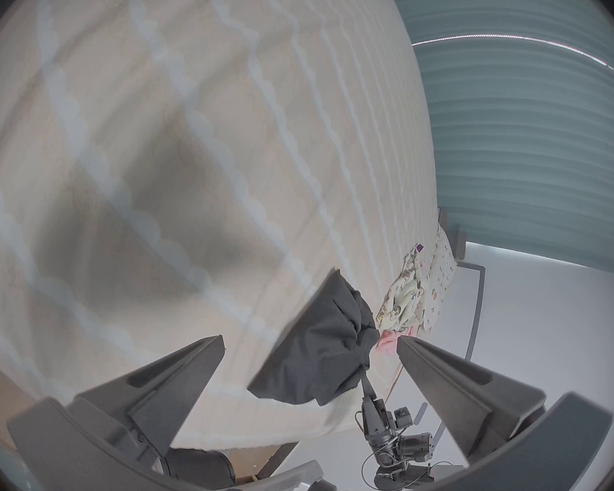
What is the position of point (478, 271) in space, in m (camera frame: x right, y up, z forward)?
(1.459, -0.217, 1.243)

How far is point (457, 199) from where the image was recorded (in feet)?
4.465

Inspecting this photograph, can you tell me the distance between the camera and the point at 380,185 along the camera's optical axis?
357mm

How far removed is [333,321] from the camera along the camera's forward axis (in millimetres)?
245

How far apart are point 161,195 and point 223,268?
0.242 feet

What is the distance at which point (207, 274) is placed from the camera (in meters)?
0.138

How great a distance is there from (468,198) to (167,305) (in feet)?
6.333

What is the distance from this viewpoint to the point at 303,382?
235 millimetres

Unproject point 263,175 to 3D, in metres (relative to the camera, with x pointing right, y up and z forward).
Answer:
(-0.039, 0.063, 0.162)

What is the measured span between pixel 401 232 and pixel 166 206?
0.545m

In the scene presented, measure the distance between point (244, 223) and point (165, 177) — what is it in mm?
71

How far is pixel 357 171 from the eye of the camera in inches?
11.15

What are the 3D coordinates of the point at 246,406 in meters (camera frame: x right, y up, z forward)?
(-0.075, -0.196, 0.179)

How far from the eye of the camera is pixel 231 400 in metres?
0.164

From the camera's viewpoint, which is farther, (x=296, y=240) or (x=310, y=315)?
(x=310, y=315)

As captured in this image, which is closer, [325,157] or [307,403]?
[325,157]

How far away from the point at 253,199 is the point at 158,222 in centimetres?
7.9

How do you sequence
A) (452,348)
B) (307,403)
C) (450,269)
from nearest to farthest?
(307,403)
(452,348)
(450,269)

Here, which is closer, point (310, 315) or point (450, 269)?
point (310, 315)

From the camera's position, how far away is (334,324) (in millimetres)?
248

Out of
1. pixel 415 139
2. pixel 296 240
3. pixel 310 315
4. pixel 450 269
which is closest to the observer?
pixel 296 240

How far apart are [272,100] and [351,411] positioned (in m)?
0.817

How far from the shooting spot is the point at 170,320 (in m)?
0.118
